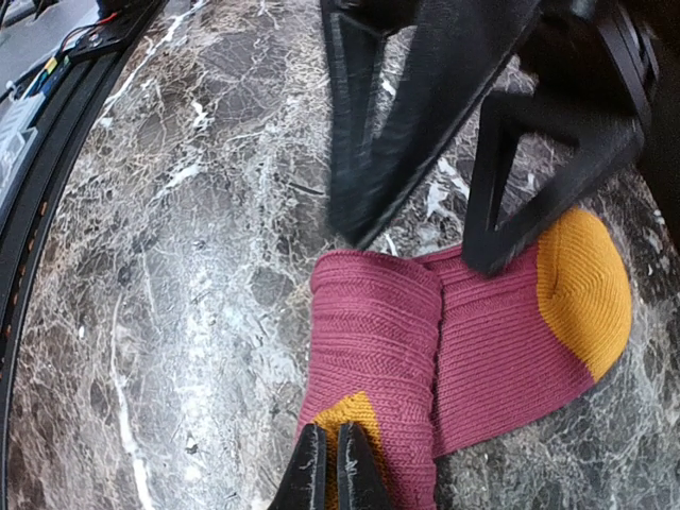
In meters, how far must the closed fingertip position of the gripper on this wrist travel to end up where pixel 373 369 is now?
0.024

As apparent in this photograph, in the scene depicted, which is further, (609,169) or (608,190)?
(608,190)

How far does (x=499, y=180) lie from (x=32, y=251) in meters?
0.229

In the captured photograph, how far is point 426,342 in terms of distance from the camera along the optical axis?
11.2 centimetres

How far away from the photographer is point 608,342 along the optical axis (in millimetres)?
102

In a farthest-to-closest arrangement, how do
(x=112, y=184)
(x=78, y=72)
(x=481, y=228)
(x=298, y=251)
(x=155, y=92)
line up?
1. (x=78, y=72)
2. (x=155, y=92)
3. (x=112, y=184)
4. (x=298, y=251)
5. (x=481, y=228)

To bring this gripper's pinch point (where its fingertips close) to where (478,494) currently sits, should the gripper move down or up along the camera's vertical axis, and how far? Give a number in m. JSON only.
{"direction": "down", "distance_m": 0.030}

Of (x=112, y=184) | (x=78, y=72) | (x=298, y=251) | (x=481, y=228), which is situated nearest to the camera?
(x=481, y=228)

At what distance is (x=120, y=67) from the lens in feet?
0.770

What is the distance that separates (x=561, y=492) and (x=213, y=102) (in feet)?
0.851

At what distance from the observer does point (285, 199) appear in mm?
160

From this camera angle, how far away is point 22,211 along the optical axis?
0.167 meters

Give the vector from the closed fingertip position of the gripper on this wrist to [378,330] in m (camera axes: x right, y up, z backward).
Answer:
(0.014, 0.030, -0.010)

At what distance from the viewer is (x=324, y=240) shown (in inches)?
5.88

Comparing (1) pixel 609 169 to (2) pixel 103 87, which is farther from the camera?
(2) pixel 103 87

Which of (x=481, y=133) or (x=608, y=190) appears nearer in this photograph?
(x=481, y=133)

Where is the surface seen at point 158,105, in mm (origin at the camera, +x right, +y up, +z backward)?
(-110, 96, -202)

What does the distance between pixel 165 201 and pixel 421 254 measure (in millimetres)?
121

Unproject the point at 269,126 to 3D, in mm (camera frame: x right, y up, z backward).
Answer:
(-33, 69, -185)

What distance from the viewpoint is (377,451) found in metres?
0.089

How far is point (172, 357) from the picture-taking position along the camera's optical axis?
0.417ft

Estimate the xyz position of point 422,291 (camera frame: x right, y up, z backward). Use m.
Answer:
(0.030, -0.012, -0.116)

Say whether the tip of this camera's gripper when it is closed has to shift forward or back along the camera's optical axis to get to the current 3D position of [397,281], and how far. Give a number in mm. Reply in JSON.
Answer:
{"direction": "forward", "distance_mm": 18}

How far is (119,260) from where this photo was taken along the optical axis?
148mm

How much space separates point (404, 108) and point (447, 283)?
3.18 inches

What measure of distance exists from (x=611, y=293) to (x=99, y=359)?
201mm

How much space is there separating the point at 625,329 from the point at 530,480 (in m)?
0.065
